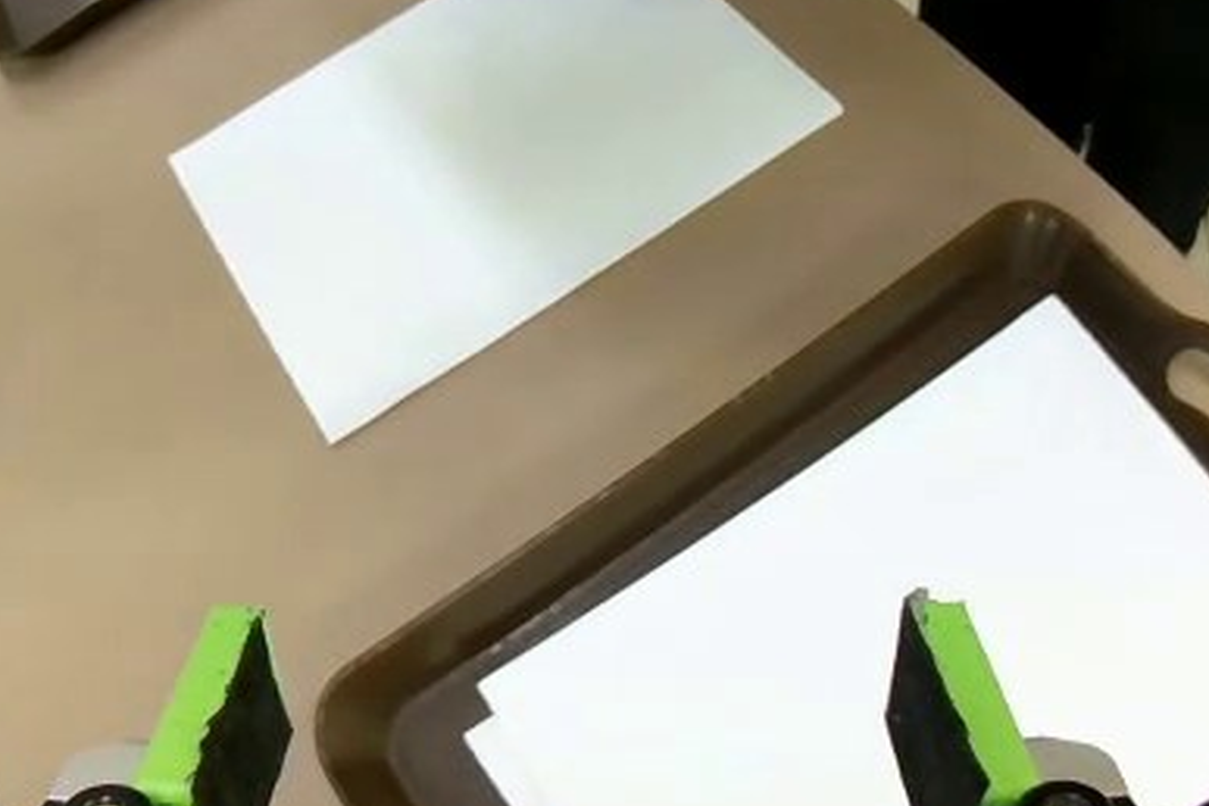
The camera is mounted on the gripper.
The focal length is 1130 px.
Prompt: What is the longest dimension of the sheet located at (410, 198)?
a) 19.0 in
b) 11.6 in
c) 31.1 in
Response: b

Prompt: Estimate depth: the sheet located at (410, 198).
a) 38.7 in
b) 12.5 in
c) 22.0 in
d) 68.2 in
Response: c

